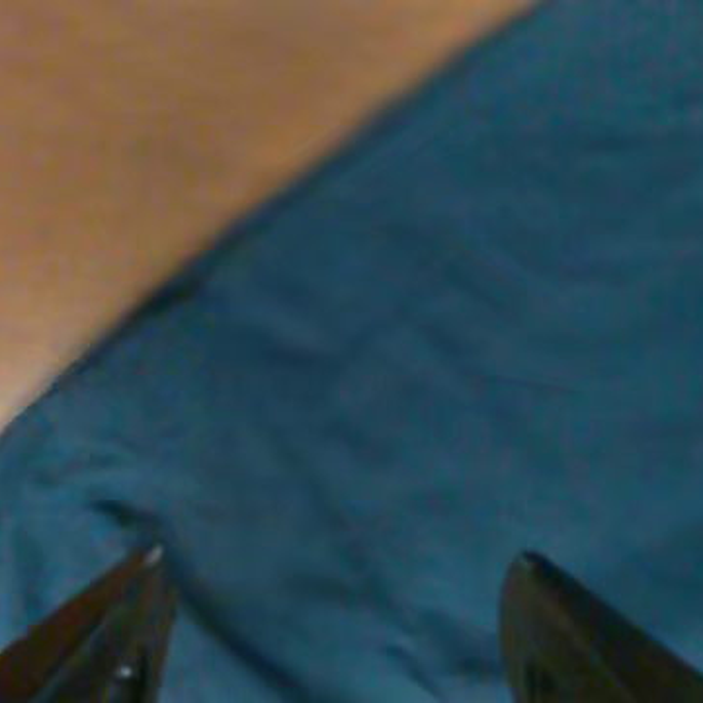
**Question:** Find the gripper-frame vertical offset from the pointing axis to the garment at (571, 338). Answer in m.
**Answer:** It's 0.041 m down.

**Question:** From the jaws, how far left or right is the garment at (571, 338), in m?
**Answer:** Estimate: 0.103 m right.

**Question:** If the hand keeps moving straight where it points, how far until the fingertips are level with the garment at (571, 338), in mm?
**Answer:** I'd say 185 mm.

